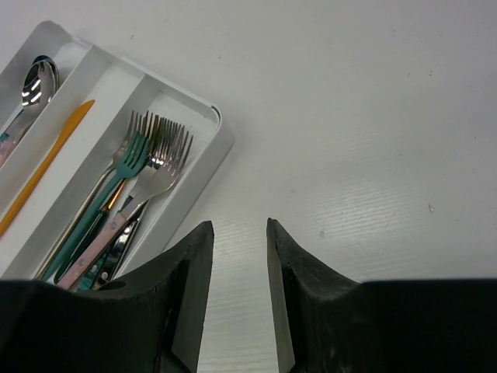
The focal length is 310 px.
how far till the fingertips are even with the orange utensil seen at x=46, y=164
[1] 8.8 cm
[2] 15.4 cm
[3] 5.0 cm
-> 2
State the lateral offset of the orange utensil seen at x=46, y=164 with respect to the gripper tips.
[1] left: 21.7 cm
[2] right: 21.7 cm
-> 1
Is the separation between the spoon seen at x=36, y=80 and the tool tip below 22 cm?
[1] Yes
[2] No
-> 2
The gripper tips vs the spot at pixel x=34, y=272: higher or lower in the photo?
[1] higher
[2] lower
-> 1
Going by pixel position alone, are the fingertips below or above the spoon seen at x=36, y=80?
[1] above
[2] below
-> 2
